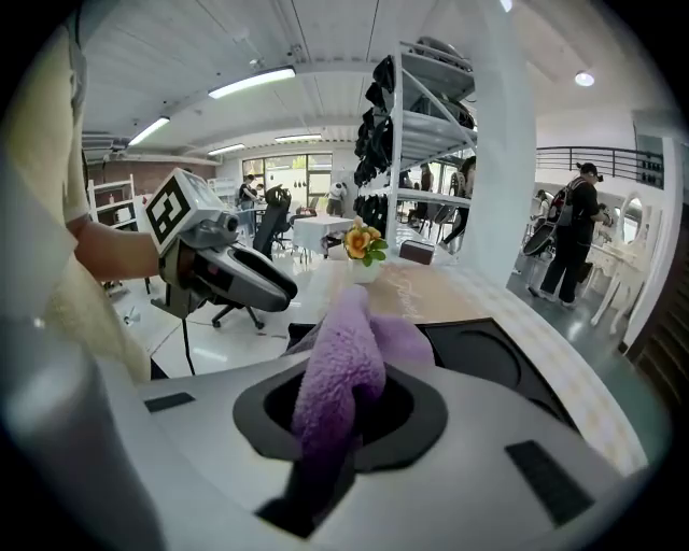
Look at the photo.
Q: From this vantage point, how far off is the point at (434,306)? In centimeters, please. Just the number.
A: 33.0
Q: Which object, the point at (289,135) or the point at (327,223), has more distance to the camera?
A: point at (289,135)
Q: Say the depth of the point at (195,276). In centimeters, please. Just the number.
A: 13.8
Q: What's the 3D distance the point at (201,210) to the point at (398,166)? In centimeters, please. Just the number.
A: 81.6
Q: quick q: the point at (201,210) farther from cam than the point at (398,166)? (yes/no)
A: no
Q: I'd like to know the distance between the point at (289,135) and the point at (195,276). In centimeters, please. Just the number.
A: 487.4
